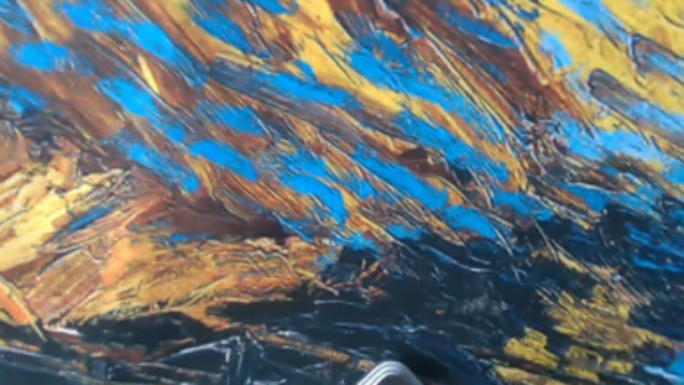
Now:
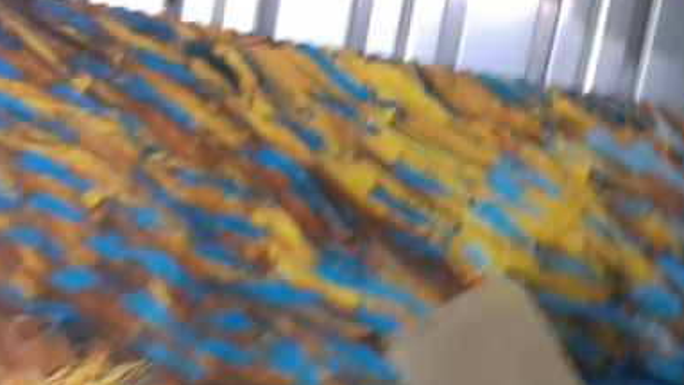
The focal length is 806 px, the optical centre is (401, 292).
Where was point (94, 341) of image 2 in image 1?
[59, 140]
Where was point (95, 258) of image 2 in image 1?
[70, 31]
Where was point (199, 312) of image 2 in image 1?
[197, 105]
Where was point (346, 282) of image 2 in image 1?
[387, 78]
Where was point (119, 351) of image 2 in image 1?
[91, 156]
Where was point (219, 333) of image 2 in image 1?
[221, 136]
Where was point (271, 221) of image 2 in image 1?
out of view
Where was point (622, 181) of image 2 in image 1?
out of view
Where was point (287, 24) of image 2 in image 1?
out of view
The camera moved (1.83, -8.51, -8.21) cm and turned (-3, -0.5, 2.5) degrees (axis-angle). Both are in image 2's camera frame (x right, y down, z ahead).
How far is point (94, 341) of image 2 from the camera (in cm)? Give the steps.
Match in image 1: (59, 140)
Lens distortion: small
With the camera's turn undone = (59, 140) rotated by (3, 0.5, -2.5) degrees = (56, 112)
Shift in y = 112 - 341 = -229 px
Pixels from centre = 112 - 292 = -180 px
Depth = (focal length · move down - pixels from centre · move ahead) / shift = (806 · (-8.51) - (-180) · (-8.21)) / (-229) = (-6859.06 - 1477.8) / (-229) = -8336.86 / (-229) = 36.4 cm
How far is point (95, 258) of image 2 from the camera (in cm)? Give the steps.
Match in image 1: (70, 31)
Lens distortion: small
With the camera's turn undone = (70, 31) rotated by (3, 0.5, -2.5) degrees = (60, -1)
Shift in y = -1 - 258 = -259 px
Pixels from centre = -1 - 292 = -293 px
Depth = (focal length · move down - pixels from centre · move ahead) / shift = (806 · (-8.51) - (-293) · (-8.21)) / (-259) = (-6859.06 - 2405.53) / (-259) = -9264.59 / (-259) = 35.8 cm
